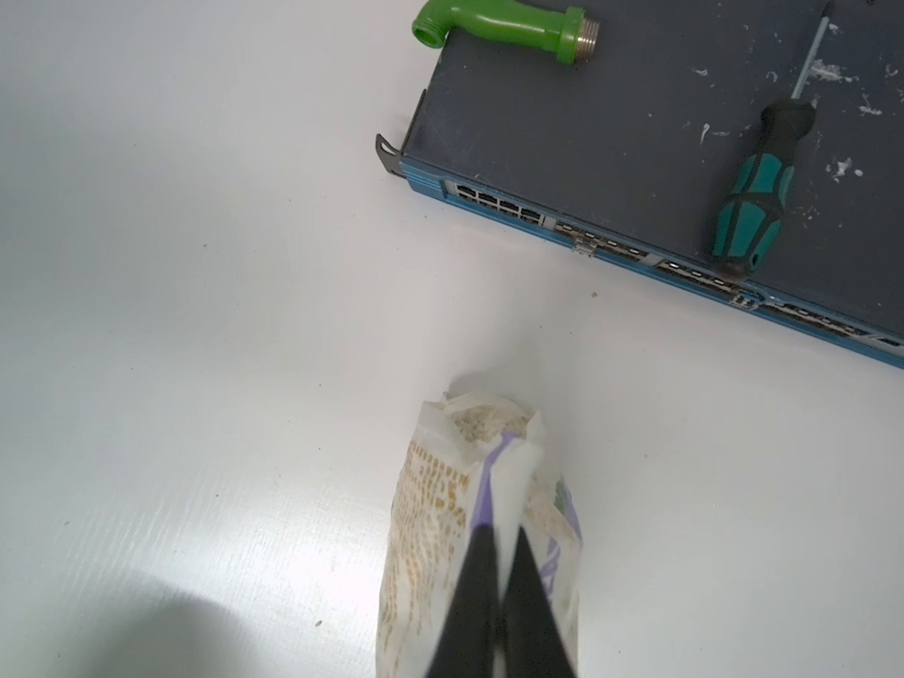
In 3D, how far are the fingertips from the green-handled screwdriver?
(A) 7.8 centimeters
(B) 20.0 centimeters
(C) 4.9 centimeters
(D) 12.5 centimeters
B
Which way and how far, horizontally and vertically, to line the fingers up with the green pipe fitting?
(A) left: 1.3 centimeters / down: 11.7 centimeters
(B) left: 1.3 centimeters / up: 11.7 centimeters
B
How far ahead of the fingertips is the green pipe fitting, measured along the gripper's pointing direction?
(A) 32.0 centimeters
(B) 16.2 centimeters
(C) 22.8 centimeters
C
